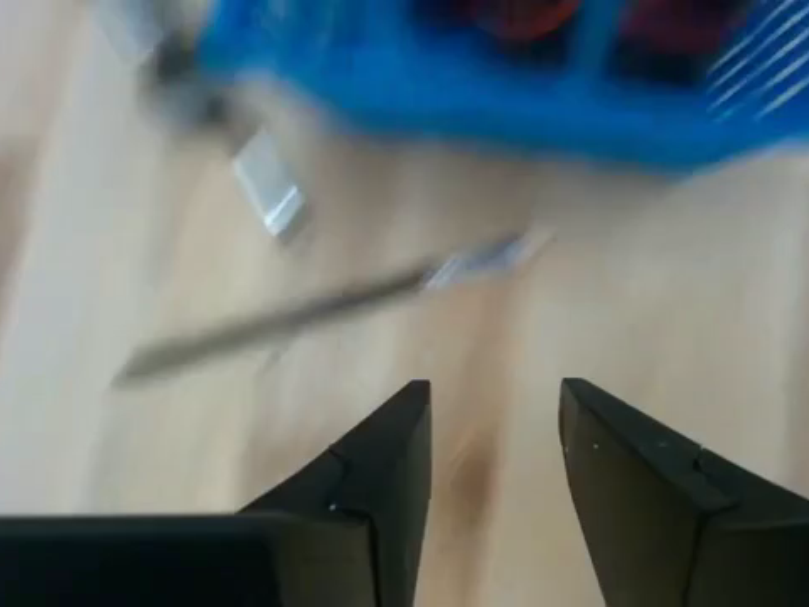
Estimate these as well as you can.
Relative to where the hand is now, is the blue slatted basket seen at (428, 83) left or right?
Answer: Hmm, left.
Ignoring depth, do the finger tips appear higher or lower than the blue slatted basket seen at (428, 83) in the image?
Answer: The finger tips are lower in the image.
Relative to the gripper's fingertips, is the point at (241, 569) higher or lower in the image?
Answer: The point at (241, 569) is lower in the image.
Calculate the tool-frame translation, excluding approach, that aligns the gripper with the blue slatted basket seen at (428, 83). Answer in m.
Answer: It's 0.016 m to the left and 0.061 m up in the gripper's frame.
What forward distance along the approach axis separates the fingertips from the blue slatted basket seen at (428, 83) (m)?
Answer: Around 0.040 m to go.
